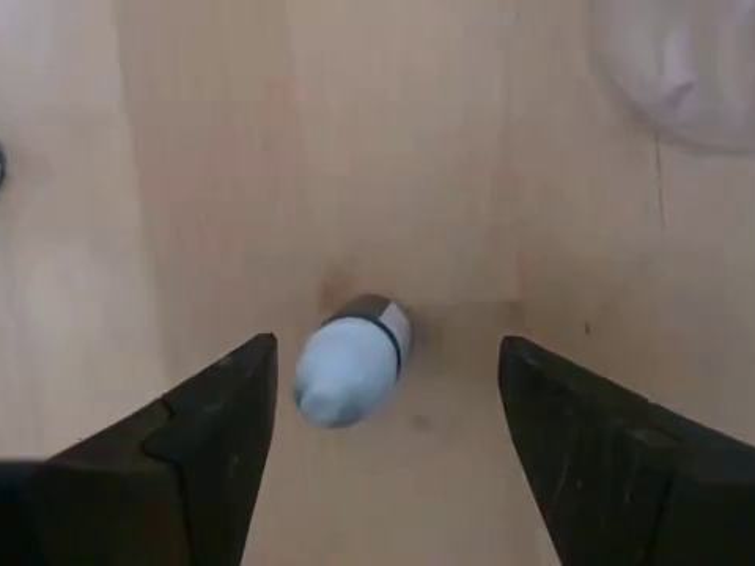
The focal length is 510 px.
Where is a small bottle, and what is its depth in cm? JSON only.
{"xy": [351, 362], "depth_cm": 10.0}
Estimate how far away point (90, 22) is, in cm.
13.6
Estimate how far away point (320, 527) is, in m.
0.142
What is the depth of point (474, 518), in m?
0.129
